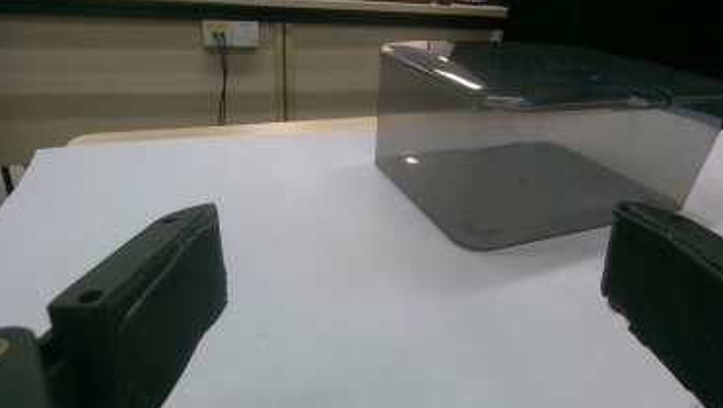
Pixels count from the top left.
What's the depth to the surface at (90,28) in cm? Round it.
Roughly 120 cm.
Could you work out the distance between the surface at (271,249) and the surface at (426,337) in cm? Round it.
Roughly 11 cm.
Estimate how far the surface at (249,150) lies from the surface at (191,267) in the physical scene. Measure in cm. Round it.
Roughly 33 cm.
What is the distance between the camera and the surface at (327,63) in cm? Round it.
Roughly 154 cm.
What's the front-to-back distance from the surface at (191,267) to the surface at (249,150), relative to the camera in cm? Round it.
Roughly 31 cm.
